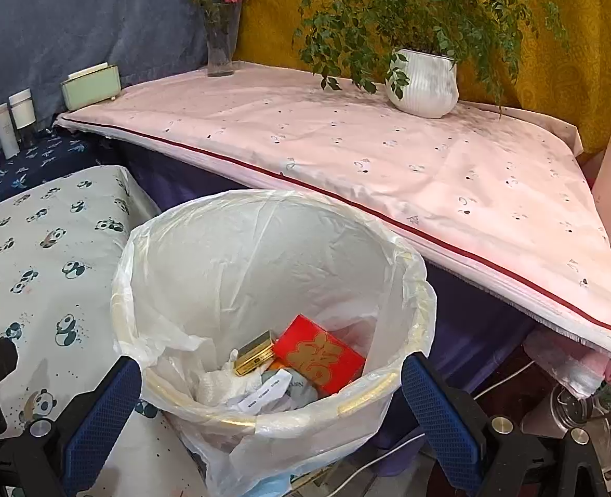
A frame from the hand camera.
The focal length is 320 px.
**Which one's further back, the thin white bag at [219, 258] or the trash bin at [419, 331]?**
The thin white bag.

**Tell me how far into the scene pixel [251, 223] sits, measured from the camera.**
34.4 centimeters.

**From where this photo was taken, how far away is the potted plant at [424, 81]?**
53.3 centimeters.

